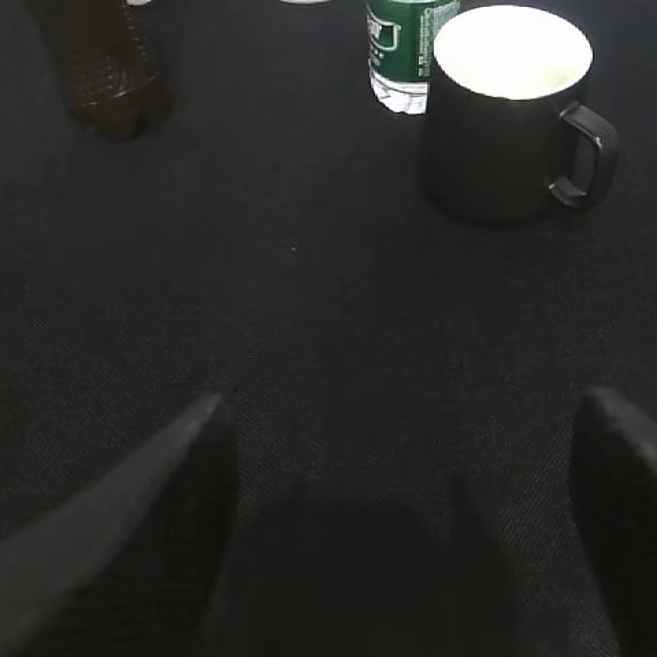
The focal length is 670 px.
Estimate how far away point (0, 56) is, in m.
0.448
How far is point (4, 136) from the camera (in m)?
0.400
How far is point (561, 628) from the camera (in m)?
0.240
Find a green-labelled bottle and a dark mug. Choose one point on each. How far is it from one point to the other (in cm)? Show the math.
Green-labelled bottle: at (405, 48), depth ≈ 38.0 cm
Dark mug: at (508, 117), depth ≈ 30.4 cm
Difference across the image ≈ 7.6 cm
Depth difference = 38.0 - 30.4 = 7.6 cm
Straight-line distance = √(difference across the image² + depth difference²) = √(7.6² + 7.6²) = 10.7 cm
